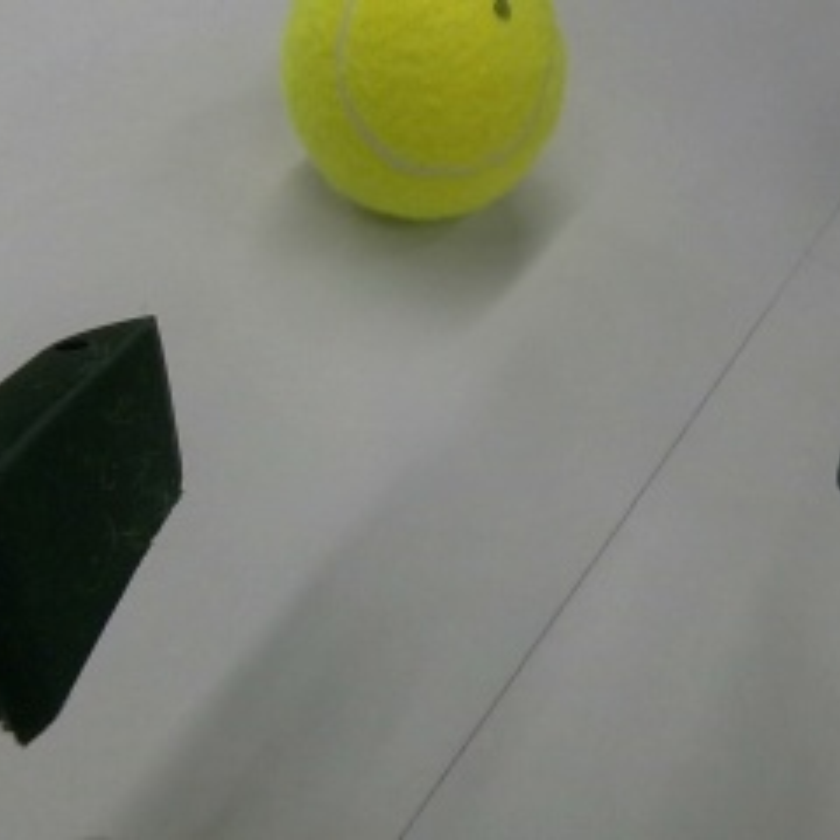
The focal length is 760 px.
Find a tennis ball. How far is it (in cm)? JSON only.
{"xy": [421, 78], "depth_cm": 15.1}
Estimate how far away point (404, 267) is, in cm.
18.9
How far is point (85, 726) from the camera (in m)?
0.124
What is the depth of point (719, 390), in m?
0.185
